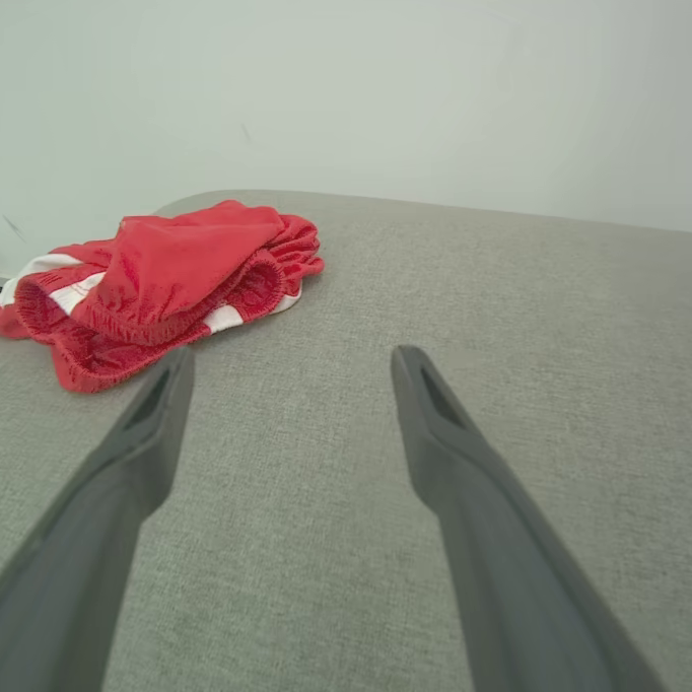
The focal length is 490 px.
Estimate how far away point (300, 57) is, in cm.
59.7
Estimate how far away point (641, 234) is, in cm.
39.8
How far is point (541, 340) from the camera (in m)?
0.278
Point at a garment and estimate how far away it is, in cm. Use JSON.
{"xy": [121, 297], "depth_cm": 24.3}
